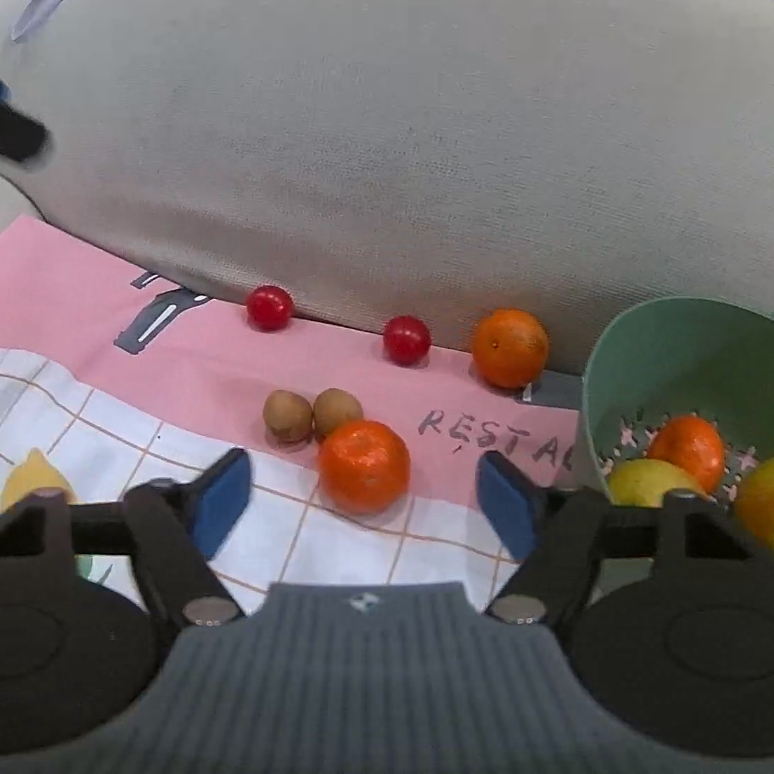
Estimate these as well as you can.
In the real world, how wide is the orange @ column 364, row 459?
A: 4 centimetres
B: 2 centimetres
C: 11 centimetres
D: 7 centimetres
A
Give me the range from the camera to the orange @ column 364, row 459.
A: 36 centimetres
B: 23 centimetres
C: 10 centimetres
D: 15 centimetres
B
